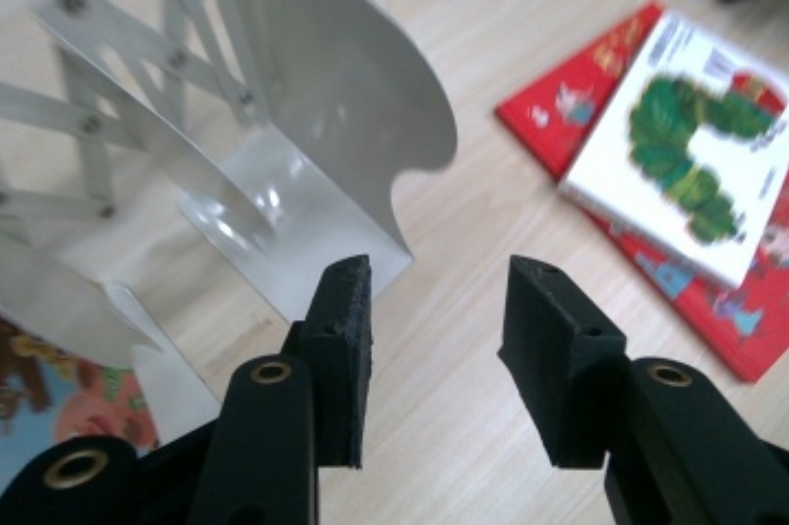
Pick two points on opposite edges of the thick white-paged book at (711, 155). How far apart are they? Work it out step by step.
Real span ≈ 12.6 cm
Opposite edges: (612, 100), (777, 193)
Span in pixels = √((777 - 612)² + (193 - 100)²) = 189 px
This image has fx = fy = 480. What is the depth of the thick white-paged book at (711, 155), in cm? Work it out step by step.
Depth = focal length × real span / span in pixels = 480 × 12.6 / 189 = 32.0 cm
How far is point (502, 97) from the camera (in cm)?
35.2
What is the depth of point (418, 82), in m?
0.16
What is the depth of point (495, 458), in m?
0.28
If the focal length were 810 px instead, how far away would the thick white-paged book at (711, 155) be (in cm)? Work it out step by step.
Depth = focal length × real span / span in pixels = 810 × 12.6 / 189 = 54.0 cm
